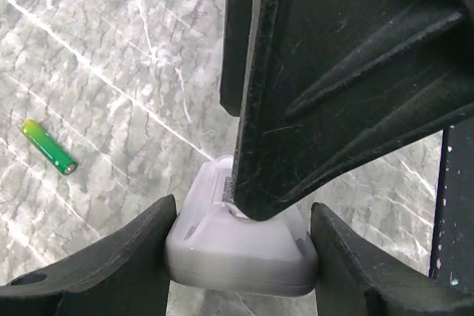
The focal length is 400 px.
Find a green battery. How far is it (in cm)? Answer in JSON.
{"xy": [33, 131], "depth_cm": 23.5}
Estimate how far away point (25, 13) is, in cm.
28.5
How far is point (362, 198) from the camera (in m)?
0.249
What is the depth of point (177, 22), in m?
0.296
